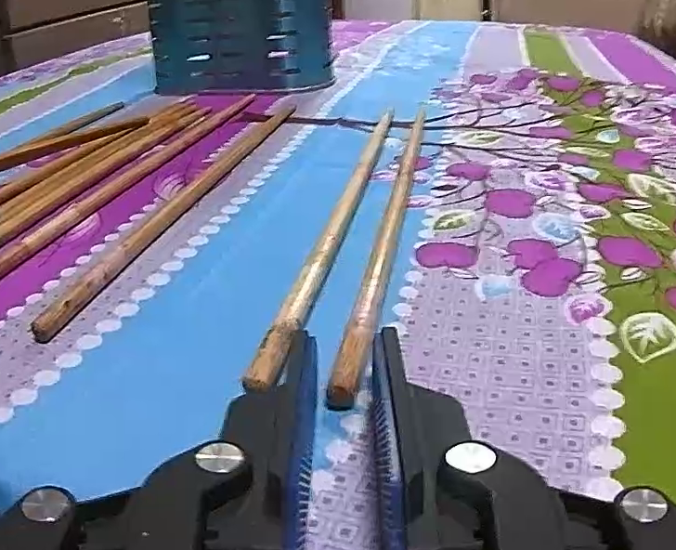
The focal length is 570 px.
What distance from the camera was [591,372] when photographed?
12.9 cm

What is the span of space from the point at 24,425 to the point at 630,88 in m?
0.37

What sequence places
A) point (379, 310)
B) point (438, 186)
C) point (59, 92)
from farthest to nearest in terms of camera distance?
1. point (59, 92)
2. point (438, 186)
3. point (379, 310)

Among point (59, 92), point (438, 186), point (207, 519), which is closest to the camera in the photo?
point (207, 519)

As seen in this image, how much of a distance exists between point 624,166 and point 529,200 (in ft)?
0.22

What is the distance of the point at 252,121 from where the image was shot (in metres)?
0.33

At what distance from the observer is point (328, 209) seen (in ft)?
0.72

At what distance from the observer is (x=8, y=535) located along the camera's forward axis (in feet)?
0.21

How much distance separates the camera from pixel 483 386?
0.13 metres

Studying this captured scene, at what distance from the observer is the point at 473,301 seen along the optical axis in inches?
6.28

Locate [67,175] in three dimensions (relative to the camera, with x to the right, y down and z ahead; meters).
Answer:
(-0.139, -0.048, 0.267)

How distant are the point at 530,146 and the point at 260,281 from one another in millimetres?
164

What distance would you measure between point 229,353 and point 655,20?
1.48 m

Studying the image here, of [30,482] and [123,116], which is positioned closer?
[30,482]

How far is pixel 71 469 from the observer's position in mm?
110

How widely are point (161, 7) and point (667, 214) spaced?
364 millimetres

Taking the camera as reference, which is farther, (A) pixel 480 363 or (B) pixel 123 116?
(B) pixel 123 116

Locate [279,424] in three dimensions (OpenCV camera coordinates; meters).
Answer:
(-0.010, 0.026, 0.097)

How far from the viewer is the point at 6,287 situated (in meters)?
0.18

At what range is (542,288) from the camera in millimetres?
161

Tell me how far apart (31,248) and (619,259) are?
0.21 m

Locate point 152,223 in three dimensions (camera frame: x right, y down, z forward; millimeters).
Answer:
(-69, -18, 206)

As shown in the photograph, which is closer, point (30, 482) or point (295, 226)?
point (30, 482)
